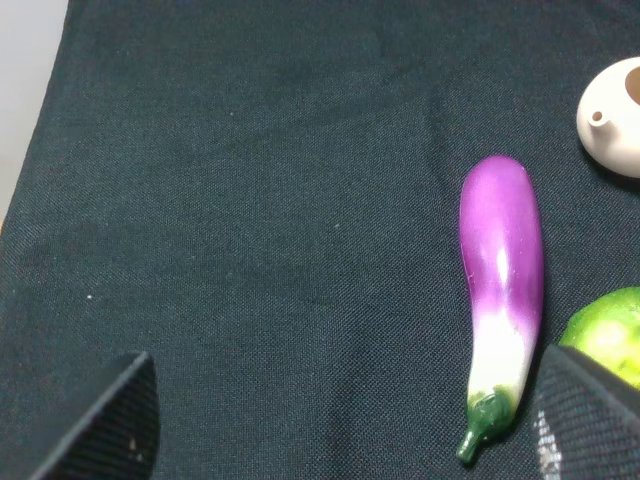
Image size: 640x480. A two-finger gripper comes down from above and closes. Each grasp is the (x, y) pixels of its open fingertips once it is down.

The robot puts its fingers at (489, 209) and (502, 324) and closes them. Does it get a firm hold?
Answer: No

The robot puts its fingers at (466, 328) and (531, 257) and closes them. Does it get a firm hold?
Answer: No

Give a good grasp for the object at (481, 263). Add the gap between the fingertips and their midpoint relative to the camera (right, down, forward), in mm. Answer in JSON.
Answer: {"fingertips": [[446, 293], [556, 303]], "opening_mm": 66, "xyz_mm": [112, 38, 378]}

